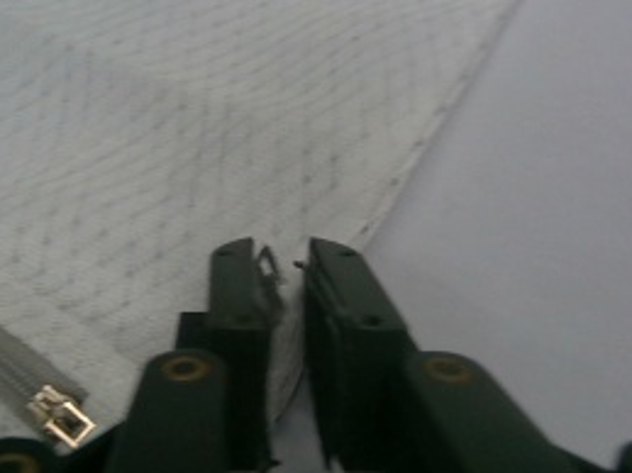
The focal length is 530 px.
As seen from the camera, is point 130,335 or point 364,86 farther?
point 364,86

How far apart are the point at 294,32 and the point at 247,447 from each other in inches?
4.46

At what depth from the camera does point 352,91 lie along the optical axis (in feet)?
0.435

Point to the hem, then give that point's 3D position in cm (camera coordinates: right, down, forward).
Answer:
[281, 262], at (-0.7, 0.5, 10.1)

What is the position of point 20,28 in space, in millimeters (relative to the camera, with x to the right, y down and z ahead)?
(-85, -60, 143)

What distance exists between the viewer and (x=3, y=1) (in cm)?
14.8

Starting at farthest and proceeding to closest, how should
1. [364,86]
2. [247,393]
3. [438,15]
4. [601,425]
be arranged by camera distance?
1. [438,15]
2. [364,86]
3. [601,425]
4. [247,393]

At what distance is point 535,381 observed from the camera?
11.3cm

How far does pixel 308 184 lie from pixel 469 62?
0.208ft

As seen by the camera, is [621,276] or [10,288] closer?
[10,288]

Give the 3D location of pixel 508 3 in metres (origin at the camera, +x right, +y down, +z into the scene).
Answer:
(0.052, -0.064, 0.158)

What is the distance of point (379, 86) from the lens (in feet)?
0.440

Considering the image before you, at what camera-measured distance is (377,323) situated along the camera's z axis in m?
0.075

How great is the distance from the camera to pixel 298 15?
0.153m

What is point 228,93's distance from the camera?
0.133 m

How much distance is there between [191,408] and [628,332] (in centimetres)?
9.8

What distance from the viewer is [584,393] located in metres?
0.113

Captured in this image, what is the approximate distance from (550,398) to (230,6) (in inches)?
5.04
